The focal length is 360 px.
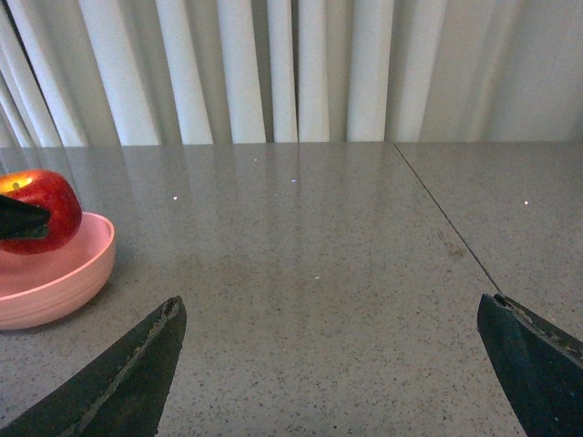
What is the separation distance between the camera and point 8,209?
24.5 centimetres

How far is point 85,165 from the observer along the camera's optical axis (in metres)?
0.68

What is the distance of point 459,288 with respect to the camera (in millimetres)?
354

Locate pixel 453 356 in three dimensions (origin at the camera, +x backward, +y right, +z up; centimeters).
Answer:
(-28.2, 12.6, -10.5)

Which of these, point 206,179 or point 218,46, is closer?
point 206,179

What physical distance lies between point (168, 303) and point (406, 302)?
0.28 m

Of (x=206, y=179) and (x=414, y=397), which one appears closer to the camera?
(x=414, y=397)

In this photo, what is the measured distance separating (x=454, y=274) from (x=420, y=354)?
0.397 ft

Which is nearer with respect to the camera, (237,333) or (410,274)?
(237,333)

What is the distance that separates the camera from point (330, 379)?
0.27 metres

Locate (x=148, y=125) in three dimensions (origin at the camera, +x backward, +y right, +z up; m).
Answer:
(-0.737, -0.293, 0.200)

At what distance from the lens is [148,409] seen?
79 millimetres

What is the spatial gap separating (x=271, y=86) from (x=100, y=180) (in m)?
0.36

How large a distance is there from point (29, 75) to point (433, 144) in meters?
0.80

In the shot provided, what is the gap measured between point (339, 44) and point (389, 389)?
61.7cm

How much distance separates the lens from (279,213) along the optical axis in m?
0.49

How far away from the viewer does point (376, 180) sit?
58.9cm

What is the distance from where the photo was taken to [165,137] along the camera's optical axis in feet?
2.54

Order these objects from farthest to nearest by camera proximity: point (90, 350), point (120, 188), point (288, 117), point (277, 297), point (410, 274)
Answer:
point (288, 117) > point (120, 188) > point (410, 274) > point (277, 297) > point (90, 350)

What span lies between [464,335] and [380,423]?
11.3 cm

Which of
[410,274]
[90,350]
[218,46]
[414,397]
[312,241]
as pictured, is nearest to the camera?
[414,397]

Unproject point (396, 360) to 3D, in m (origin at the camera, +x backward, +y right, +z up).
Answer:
(-0.280, 0.081, -0.107)

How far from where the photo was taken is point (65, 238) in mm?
290
